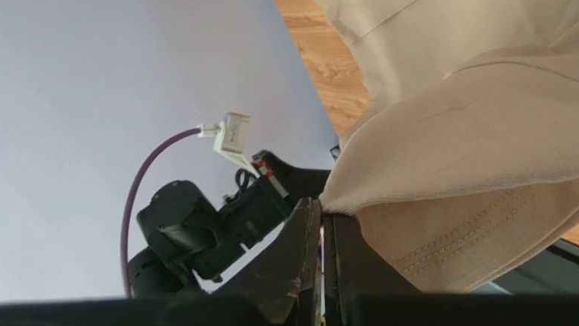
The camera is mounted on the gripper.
Between the point at x=261, y=192 and the point at x=67, y=297, the more distant from the lens is the point at x=67, y=297.
The depth at the point at x=368, y=73 is 66.4 centimeters.
From the viewpoint of this photo, the point at x=508, y=44 is 39.5 centimeters away.
From the look of it, the point at x=396, y=24 is 53.4 centimeters from the camera.
The z-distance from the camera to the point at x=317, y=234 is 10.9 centimeters.
The point at x=109, y=177 is at a depth of 88.6 centimeters.
